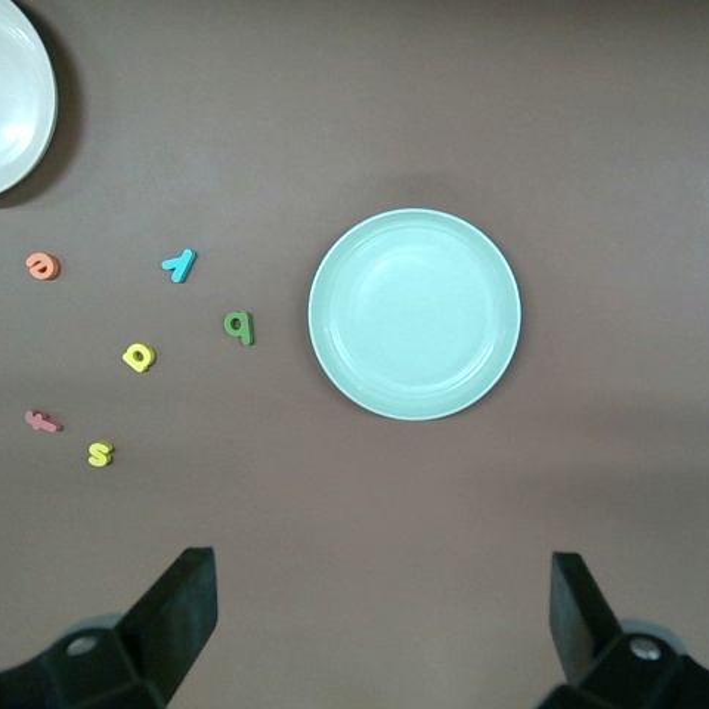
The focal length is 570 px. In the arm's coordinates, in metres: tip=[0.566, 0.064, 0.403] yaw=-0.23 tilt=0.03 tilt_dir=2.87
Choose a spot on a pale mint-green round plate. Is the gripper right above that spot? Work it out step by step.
Pale mint-green round plate: at (414, 309)
Where the gripper would land: (423, 370)
Offset right in the picture ≈ -0.008 m
Offset up in the picture ≈ 0.060 m
Picture right, in the arm's axes = (cos(yaw), sin(yaw)) = (cos(-0.23), sin(-0.23)) = (0.974, -0.228)
Picture up, in the arm's axes = (-sin(yaw), cos(yaw)) = (0.228, 0.974)
Move = offset right * picture right + offset up * picture up = -0.008 * (0.974, -0.228) + 0.060 * (0.228, 0.974) = (0.006, 0.060) m
New position = tip + move = (0.566, 0.064) + (0.006, 0.060) = (0.572, 0.124) m
Distance to move = sqrt(0.006^2 + 0.060^2) = 0.060 m
Lined up (within 0.02 m)? 0.060 >= 0.02, so no
